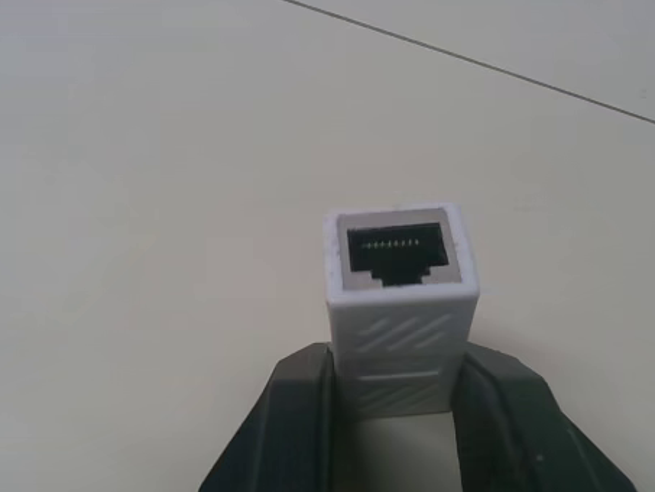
Width across the white coupler, please. In centimetres, please. No need to be exact. -> 2
